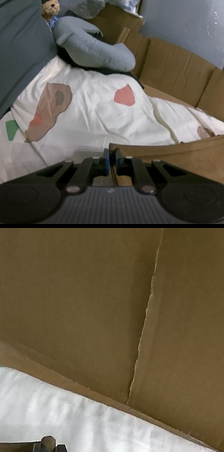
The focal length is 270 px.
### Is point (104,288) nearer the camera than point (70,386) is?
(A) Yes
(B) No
(A)

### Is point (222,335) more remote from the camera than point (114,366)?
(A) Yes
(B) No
(B)

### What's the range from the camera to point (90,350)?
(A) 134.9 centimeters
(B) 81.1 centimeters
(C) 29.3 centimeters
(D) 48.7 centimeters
(C)

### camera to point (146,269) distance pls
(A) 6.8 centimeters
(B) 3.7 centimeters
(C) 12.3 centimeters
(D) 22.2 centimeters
(D)

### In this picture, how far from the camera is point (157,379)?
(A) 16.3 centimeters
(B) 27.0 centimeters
(B)

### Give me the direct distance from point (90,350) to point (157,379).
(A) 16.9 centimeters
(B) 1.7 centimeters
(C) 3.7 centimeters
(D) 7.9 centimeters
(D)

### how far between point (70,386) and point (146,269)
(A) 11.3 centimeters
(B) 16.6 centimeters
(B)

